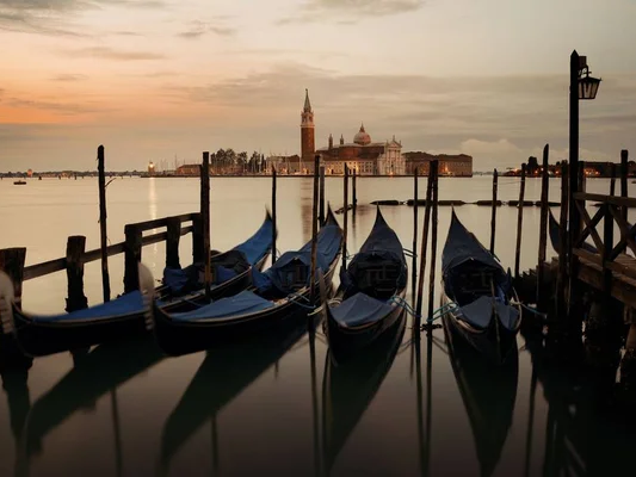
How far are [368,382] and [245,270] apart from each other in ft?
12.9

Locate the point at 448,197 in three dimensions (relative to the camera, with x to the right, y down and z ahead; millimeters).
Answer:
(10510, -3324, 49453)

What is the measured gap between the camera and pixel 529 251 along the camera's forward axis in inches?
685

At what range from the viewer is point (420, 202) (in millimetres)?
39182

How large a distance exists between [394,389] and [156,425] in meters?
2.34

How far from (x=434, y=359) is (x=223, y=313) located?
245 cm

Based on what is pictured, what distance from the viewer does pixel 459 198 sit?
47.6m

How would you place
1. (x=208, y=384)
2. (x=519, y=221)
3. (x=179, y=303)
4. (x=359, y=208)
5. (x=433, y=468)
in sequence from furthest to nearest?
(x=359, y=208), (x=519, y=221), (x=179, y=303), (x=208, y=384), (x=433, y=468)

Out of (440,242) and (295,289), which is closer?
(295,289)

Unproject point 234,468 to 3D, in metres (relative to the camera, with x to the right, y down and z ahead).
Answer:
(-0.62, 1.70, 4.54)

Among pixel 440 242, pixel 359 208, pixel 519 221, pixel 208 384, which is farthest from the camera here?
pixel 359 208

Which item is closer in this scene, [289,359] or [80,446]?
[80,446]

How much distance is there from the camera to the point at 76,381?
6.37m

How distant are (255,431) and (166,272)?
3.54 meters

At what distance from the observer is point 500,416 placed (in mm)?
5483

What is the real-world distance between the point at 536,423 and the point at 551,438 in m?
0.29

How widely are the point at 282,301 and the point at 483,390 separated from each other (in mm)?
2752

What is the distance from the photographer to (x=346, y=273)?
862 centimetres

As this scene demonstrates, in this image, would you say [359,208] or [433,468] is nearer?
[433,468]

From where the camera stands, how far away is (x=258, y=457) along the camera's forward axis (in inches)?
186

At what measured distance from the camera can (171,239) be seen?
9901 mm

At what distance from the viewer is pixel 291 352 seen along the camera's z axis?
728cm

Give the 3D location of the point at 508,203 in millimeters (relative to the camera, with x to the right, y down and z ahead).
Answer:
(11906, -2193, 38124)
